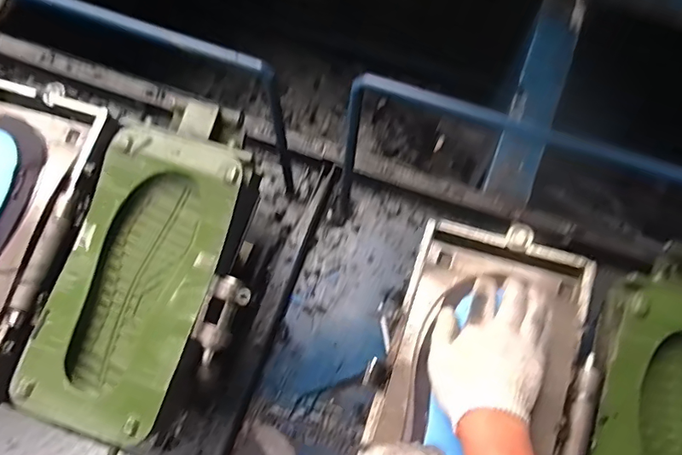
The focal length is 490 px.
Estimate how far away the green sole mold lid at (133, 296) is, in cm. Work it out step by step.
Edge pixels: (211, 105), (76, 431)
Physical size ~ 40.4 cm
Apparent size = sqrt((211 - 76)**2 + (431 - 105)**2) = 353 px
Depth = focal length * physical size / apparent size = 490 * 40.4 / 353 = 56.1 cm
